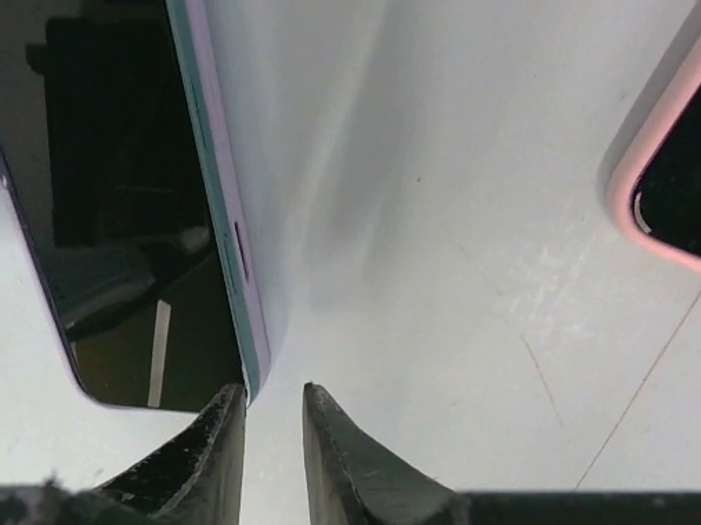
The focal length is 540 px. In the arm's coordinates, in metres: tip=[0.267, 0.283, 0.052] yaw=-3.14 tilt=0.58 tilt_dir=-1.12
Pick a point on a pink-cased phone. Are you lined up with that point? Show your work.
Pink-cased phone: at (622, 201)
Where the gripper would land: (302, 350)
Error right in the picture ≈ 0.082 m
Error up in the picture ≈ 0.053 m
Picture right, in the arm's axes = (cos(yaw), sin(yaw)) = (cos(-3.14), sin(-3.14)) = (-1.000, -0.002)
Picture up, in the arm's axes = (-sin(yaw), cos(yaw)) = (0.002, -1.000)
Move = error right × picture right + error up × picture up = 0.082 × (-1.000, -0.002) + 0.053 × (0.002, -1.000) = (-0.082, -0.053) m
New position = tip + move = (0.267, 0.283) + (-0.082, -0.053) = (0.185, 0.230) m
Distance to move = √((-0.082)² + (-0.053)²) = 0.098 m
Lined up (within 0.02 m)? 0.098 ≥ 0.02, so no
